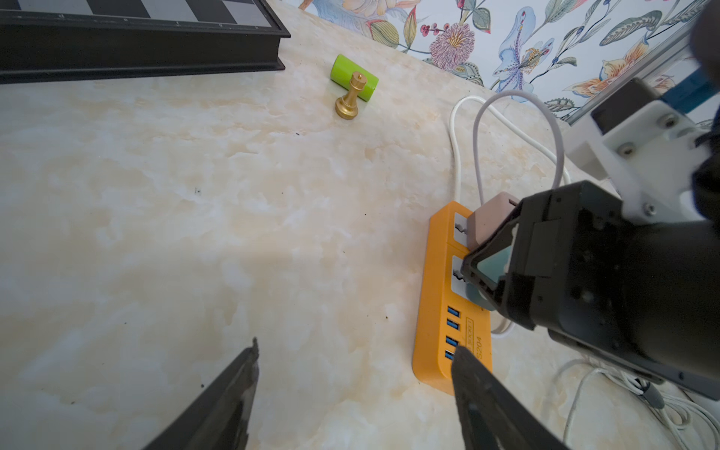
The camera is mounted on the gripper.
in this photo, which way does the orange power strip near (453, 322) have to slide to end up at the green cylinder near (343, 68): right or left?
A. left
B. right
A
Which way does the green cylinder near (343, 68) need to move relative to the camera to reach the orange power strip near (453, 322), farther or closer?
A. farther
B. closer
B
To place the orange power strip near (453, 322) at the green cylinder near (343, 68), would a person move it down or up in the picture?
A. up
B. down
A
